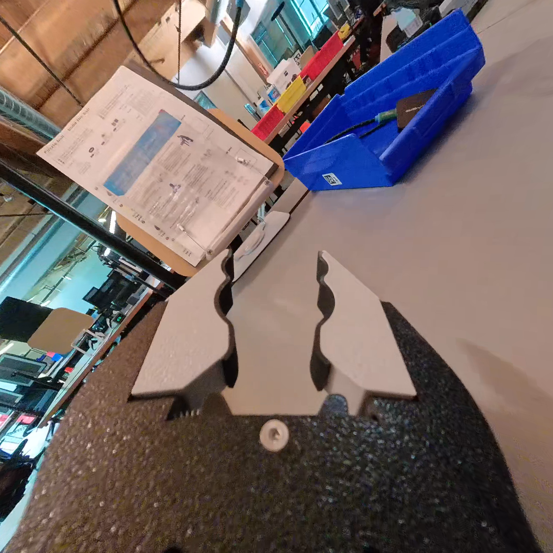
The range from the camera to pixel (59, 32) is 291.6 cm.
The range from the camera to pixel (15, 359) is 198.9 cm.
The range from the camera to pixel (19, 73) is 288.5 cm.
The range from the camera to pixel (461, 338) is 17.4 cm.
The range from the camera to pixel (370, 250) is 30.1 cm.
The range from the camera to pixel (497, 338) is 15.9 cm.
